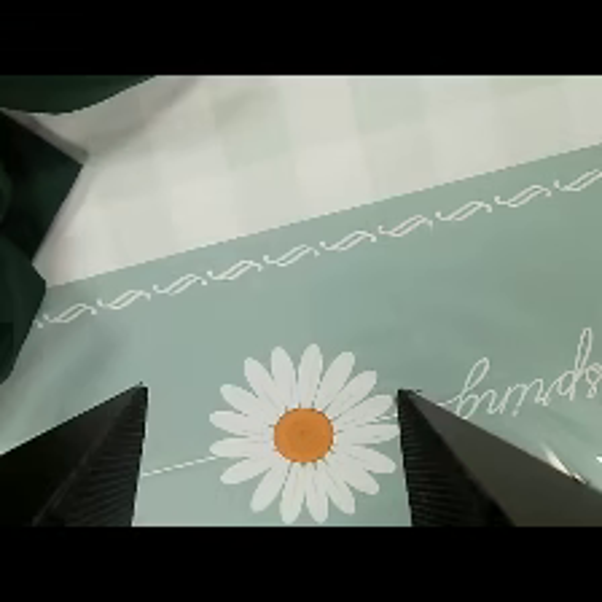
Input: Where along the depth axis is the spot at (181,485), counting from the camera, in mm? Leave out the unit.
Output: 405
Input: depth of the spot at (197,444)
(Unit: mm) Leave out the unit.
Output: 399
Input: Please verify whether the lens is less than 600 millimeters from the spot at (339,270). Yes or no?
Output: Yes.
